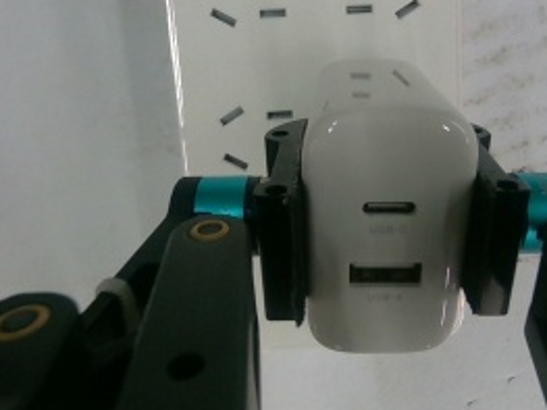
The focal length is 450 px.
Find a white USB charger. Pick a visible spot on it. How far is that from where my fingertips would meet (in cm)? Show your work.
Where the fingertips would meet: at (372, 209), depth ≈ 11.2 cm
White USB charger: at (389, 236), depth ≈ 9.1 cm
Ahead = object depth − fingertip depth = 9.1 − 11.2 = -2.1 cm
Right of the fingertips ≈ 0.2 cm
Down from the fingertips ≈ 0.4 cm
Distance = √(ahead² + right² + down²) = √((-2.1)² + 0.2² + 0.4²) = 2.1 cm
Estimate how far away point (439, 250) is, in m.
0.093
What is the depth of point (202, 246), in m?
0.071
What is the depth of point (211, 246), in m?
0.072
